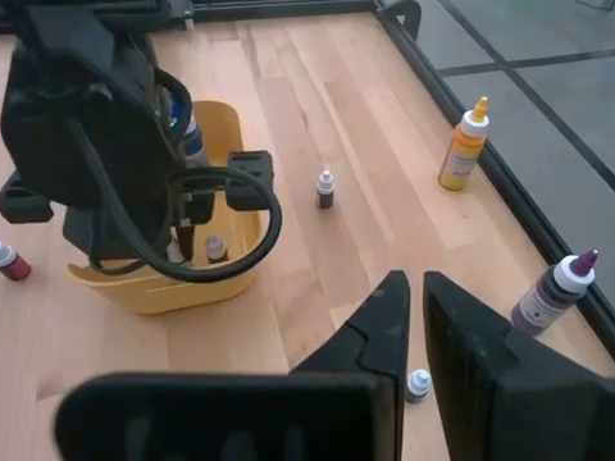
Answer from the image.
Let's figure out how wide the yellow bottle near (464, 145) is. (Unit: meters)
About 0.034 meters.
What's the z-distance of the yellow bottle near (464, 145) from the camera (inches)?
Close to 17.7 inches.
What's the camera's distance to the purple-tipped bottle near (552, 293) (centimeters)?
Approximately 34.4 centimeters.
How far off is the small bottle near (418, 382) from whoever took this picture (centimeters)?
About 33.4 centimeters.
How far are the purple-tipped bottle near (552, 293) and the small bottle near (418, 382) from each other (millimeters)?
Somewhere around 133 millimeters.
